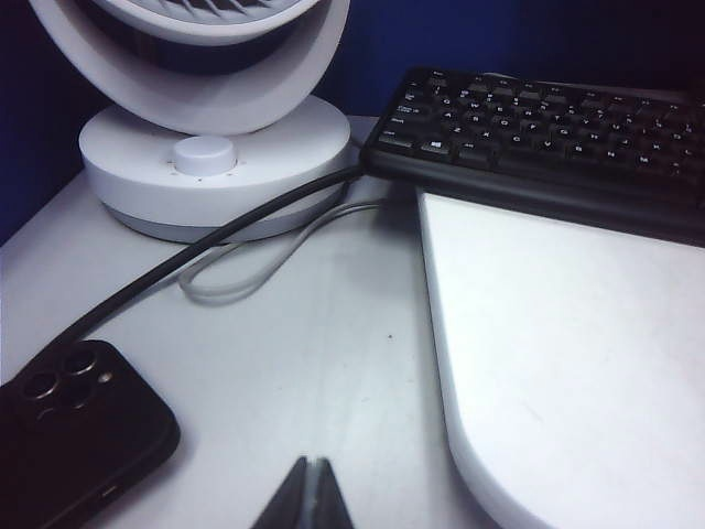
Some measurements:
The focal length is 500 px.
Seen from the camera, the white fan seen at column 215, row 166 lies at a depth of 333 millimetres.
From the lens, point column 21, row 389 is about 208 millimetres away.
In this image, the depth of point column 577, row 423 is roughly 178 millimetres.
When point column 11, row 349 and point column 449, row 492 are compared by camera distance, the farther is point column 11, row 349.
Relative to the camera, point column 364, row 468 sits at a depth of 219 millimetres.
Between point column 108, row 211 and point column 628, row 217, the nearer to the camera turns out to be point column 628, row 217.
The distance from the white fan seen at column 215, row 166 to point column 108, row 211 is 113 millimetres.
